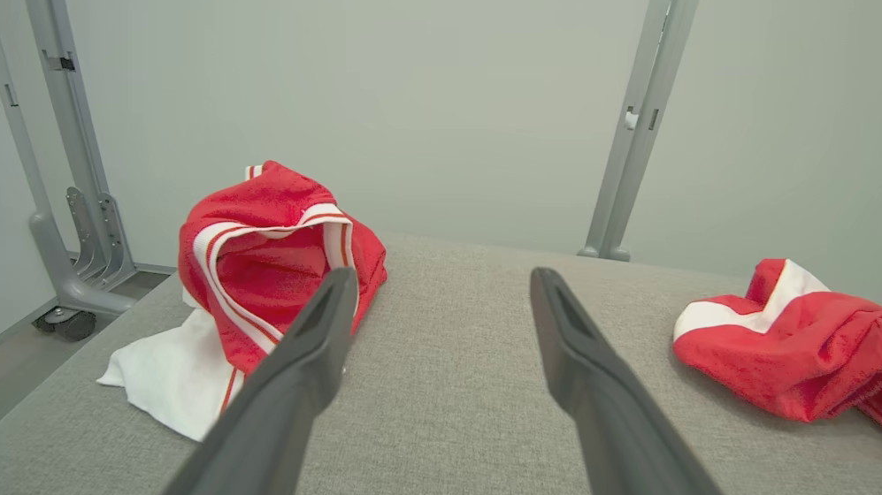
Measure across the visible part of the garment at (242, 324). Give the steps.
True size ≈ 18.1 cm
Endpoints: (180, 431), (322, 187)
Size in the image = √((322 - 180)² + (431 - 187)²) = 282 px
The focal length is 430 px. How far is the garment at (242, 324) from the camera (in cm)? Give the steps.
Depth = focal length × true size / size in the image = 430 × 18.1 / 282 = 27.6 cm
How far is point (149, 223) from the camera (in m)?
0.92
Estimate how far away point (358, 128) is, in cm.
77.4
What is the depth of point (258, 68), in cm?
74.6
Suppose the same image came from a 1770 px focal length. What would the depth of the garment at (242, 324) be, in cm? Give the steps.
Depth = focal length × true size / size in the image = 1770 × 18.1 / 282 = 113.6 cm
